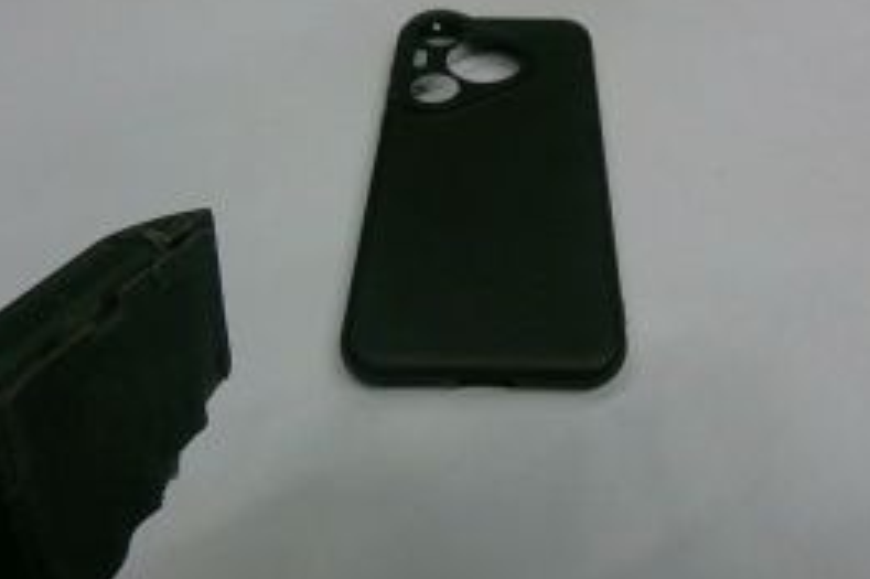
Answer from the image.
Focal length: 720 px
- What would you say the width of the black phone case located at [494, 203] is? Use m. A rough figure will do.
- Approx. 0.08 meters
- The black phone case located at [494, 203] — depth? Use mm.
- Approx. 227 millimeters
